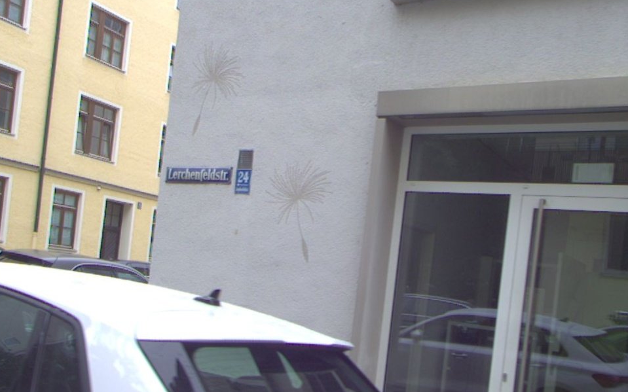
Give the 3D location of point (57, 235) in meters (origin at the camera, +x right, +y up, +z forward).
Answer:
(-8.97, -1.34, 22.51)

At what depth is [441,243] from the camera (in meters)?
7.18

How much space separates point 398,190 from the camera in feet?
19.7

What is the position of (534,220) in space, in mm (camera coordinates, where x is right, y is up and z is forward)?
(1841, -202, 5438)

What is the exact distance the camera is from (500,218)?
9.08 m

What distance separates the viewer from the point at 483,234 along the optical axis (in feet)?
27.6

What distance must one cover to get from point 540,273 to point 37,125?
19.9 meters

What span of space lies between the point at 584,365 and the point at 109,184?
65.6 ft

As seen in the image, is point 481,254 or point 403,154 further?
point 481,254

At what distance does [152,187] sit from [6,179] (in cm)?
620

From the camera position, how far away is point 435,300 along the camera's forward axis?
712cm

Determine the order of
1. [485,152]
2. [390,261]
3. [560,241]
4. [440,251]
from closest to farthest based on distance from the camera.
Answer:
[390,261]
[440,251]
[485,152]
[560,241]

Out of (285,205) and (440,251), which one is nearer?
(285,205)

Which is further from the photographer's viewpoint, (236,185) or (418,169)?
(236,185)

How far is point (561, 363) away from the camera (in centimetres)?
751

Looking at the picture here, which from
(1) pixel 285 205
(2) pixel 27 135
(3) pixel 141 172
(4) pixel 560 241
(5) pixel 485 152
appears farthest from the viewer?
(3) pixel 141 172

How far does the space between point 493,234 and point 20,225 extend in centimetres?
1719

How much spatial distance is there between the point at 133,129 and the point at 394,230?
2078 cm

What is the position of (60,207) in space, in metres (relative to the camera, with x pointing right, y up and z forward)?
(-8.83, -0.39, 22.55)

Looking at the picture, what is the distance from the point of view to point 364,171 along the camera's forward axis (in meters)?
5.96

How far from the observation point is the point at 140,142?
83.6 feet

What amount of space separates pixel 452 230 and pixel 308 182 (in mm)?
2079

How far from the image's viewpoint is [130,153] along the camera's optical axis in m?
25.1
